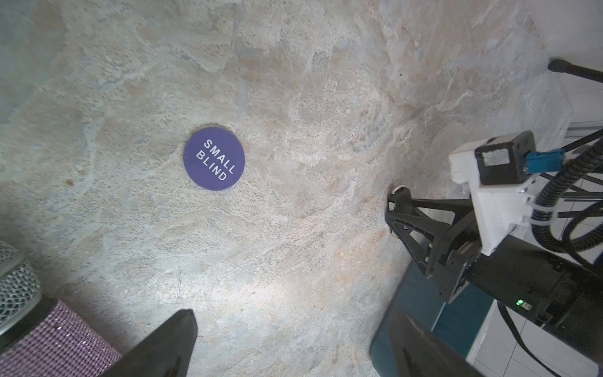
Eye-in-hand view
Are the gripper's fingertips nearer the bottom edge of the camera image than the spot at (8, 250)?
yes
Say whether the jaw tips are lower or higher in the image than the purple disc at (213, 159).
lower
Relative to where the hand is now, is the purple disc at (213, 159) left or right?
left
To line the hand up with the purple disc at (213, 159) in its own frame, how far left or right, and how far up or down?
left 6.4cm, up 3.7cm
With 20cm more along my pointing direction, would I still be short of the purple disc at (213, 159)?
no
